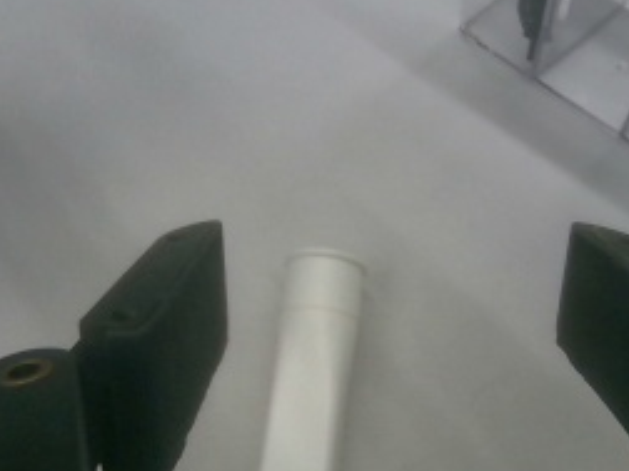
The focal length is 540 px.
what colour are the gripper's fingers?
very dark, nearly black
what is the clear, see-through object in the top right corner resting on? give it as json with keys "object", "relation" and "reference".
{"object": "clear see-through object", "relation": "on", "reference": "pale grey surface"}
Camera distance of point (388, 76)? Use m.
0.226 metres
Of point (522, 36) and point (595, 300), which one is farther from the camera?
point (522, 36)
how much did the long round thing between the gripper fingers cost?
i can't tell its price from a photo.
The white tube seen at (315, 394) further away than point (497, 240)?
nope
